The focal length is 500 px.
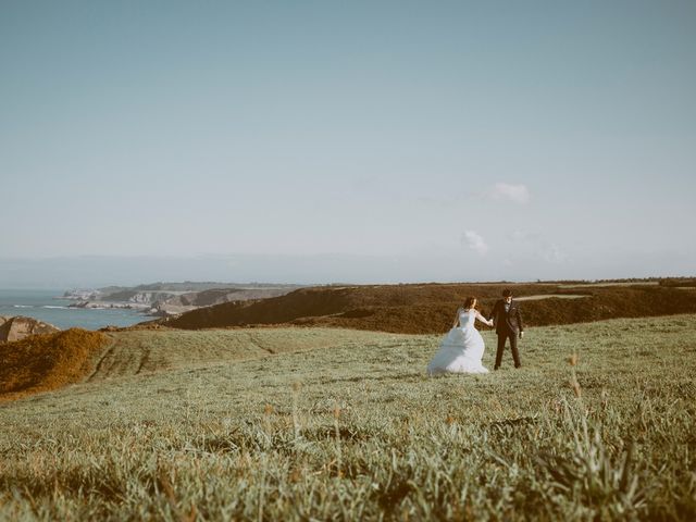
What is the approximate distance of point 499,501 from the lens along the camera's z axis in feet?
7.50

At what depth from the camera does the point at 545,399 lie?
802 cm

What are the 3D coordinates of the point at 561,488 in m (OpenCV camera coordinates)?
(1.11, 1.18, 2.59)

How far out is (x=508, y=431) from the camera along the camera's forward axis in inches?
168

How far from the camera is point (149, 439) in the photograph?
5258 mm

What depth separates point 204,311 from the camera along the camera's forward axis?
7288cm

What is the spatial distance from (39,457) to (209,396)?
10.8 metres

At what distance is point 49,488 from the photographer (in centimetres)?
335

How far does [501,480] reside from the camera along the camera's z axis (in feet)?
9.27

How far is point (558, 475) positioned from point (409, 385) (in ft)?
34.1

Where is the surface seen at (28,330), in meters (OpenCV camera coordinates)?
(-31.77, 6.87, 49.75)

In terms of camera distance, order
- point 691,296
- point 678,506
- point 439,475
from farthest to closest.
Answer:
point 691,296 > point 439,475 > point 678,506

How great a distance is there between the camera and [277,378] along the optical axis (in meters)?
18.4

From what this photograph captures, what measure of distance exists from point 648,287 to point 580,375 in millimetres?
38559

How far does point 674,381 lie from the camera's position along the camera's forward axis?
880cm

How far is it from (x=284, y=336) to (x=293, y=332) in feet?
5.43

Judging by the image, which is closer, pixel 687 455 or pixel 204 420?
pixel 687 455

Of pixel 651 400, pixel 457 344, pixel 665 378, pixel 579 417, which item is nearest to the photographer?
pixel 579 417

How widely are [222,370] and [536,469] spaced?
21843 millimetres

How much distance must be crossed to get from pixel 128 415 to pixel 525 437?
1088 cm

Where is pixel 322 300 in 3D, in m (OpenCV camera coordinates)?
(-3.36, 5.21, 65.62)

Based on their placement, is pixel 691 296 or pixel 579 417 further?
pixel 691 296
